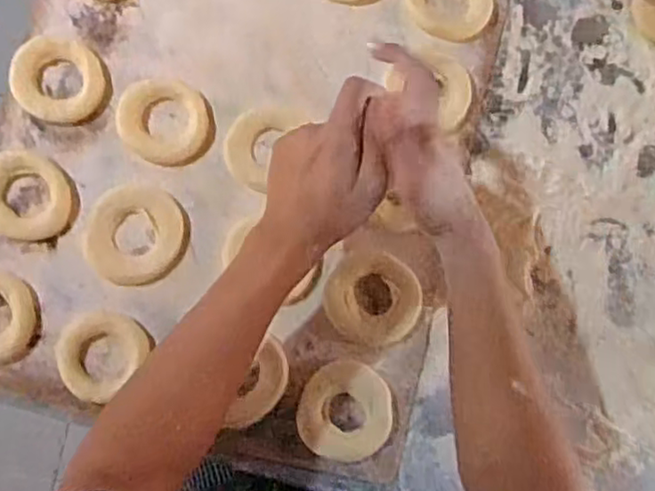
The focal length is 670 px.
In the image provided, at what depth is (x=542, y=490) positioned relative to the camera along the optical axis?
48.7cm

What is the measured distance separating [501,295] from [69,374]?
0.370 m

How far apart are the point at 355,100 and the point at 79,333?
31.6 centimetres

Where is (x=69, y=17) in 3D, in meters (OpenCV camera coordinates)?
(-0.235, -0.208, 0.605)

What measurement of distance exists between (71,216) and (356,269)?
0.260 metres

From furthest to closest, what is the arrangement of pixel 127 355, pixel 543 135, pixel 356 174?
pixel 543 135 > pixel 127 355 > pixel 356 174

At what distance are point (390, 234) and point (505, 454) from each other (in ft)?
0.723

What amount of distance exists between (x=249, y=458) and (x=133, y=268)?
19.7 cm

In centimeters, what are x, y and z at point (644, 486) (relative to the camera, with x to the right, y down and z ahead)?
(29.7, 22.5, 62.8)

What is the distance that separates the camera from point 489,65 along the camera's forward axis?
0.656 metres

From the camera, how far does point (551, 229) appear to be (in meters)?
0.646

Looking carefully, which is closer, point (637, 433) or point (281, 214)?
point (281, 214)

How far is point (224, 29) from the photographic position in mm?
634

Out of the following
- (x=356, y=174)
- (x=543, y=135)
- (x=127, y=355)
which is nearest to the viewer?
(x=356, y=174)

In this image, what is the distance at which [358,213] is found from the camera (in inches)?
18.64

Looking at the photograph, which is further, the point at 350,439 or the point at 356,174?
the point at 350,439

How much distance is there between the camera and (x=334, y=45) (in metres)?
0.639

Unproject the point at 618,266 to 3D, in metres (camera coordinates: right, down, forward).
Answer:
(0.283, 0.020, 0.653)

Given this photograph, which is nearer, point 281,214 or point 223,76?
point 281,214

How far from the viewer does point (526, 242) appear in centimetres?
64.2

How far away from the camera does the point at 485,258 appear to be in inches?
18.75

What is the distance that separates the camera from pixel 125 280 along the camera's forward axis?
1.941ft

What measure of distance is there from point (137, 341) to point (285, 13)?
33.7cm
